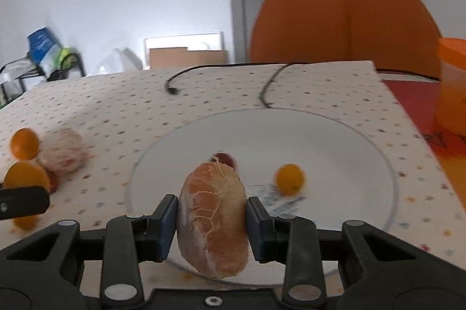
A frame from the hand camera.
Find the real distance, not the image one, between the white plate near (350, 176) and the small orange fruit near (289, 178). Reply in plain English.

approx 5 cm

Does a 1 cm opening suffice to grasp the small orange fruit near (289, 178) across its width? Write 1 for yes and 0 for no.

0

